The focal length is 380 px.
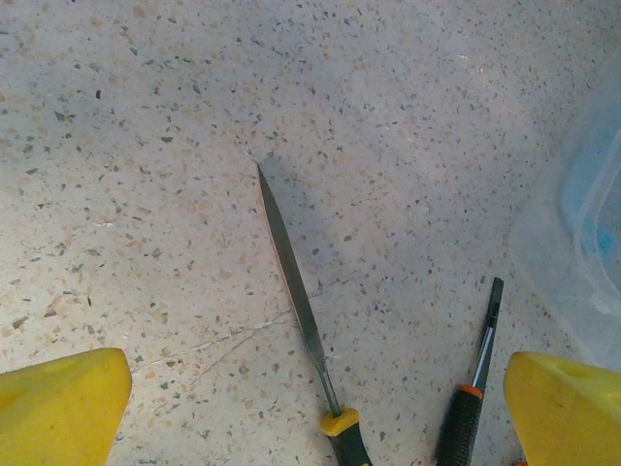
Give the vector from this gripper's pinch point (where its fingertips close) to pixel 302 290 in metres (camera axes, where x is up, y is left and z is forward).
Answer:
(0.009, 0.005, 0.074)

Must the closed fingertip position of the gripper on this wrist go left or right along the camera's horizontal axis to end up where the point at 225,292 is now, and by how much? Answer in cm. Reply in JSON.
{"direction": "left", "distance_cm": 3.6}

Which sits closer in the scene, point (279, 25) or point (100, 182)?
point (100, 182)

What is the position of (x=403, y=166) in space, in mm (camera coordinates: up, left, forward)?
(35, -50, 203)

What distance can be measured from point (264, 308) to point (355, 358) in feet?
0.172

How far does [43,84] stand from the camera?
0.134m

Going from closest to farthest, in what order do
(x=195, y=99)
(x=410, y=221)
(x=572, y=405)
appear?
(x=572, y=405) < (x=195, y=99) < (x=410, y=221)

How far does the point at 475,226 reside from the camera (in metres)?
0.223

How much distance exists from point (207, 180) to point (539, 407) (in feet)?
0.436

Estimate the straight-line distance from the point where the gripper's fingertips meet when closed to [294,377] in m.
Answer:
0.077

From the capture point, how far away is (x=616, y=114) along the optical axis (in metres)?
0.307

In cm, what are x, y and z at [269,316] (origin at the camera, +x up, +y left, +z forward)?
(-3.6, 1.8, 16.2)

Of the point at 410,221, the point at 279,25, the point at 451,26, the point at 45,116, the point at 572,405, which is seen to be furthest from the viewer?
the point at 451,26

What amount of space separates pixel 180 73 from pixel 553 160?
0.250 m

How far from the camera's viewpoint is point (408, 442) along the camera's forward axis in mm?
187

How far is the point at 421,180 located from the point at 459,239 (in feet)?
0.136

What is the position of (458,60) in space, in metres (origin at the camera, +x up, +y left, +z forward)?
(0.106, -0.091, 0.231)

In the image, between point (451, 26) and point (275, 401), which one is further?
point (451, 26)

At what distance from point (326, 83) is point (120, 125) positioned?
0.097 m

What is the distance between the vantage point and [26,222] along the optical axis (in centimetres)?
12.8

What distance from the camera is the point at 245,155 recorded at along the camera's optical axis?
6.48 inches

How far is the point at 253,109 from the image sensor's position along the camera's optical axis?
16.8cm

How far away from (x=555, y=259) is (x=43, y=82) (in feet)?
0.972

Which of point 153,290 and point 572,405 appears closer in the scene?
point 572,405

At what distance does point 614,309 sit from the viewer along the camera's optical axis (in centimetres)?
20.1

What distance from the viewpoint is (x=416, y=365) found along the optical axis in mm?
194

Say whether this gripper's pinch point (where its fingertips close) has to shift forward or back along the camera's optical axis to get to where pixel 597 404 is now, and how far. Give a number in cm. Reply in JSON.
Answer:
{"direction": "back", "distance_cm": 2.8}
